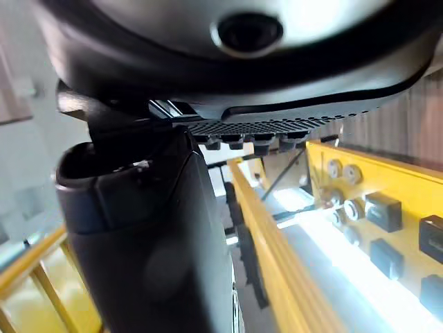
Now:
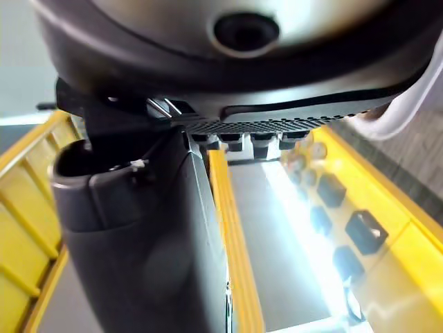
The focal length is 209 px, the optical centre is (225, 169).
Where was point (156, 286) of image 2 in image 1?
on the gripper
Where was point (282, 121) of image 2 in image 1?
on the gripper
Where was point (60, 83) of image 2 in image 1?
on the gripper
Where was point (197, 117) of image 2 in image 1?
on the gripper
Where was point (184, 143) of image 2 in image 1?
on the gripper
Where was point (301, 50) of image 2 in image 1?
on the gripper
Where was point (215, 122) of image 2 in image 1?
on the gripper
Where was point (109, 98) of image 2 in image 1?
on the gripper
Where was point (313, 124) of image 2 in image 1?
on the gripper
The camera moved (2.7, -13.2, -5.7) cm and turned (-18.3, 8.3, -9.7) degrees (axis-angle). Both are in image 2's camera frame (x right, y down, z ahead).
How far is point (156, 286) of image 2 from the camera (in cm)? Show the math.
Match in image 1: it moves with the camera, so can't triangulate
Depth ≈ 6.2 cm
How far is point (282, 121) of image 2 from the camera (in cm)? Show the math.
Match in image 1: it moves with the camera, so can't triangulate
Depth ≈ 7.5 cm
